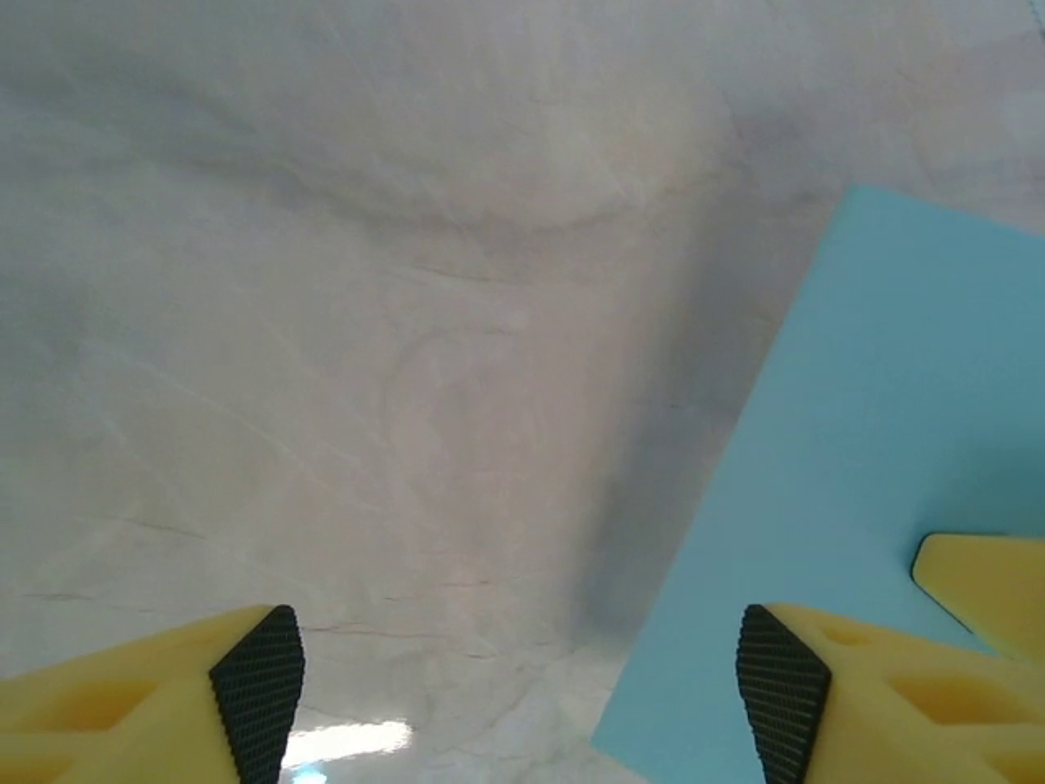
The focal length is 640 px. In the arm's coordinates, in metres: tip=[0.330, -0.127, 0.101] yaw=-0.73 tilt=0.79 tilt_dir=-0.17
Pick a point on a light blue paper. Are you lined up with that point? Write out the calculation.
Light blue paper: pixel (890, 428)
Where the gripper would land, going straight down: (293, 523)
Gap right in the picture ≈ 0.145 m
Gap up in the picture ≈ 0.017 m
Picture right, in the arm's axes = (cos(yaw), sin(yaw)) = (cos(-0.73), sin(-0.73)) = (0.745, -0.667)
Picture up, in the arm's axes = (-sin(yaw), cos(yaw)) = (0.667, 0.745)
Move = gap right × picture right + gap up × picture up = 0.145 × (0.745, -0.667) + 0.017 × (0.667, 0.745) = (0.119, -0.084) m
Target = tip + move = (0.330, -0.127) + (0.119, -0.084) = (0.449, -0.211) m
Length of the move = √(0.119² + (-0.084)²) = 0.146 m
Lined up (within 0.02 m)? 0.146 ≥ 0.02, so no
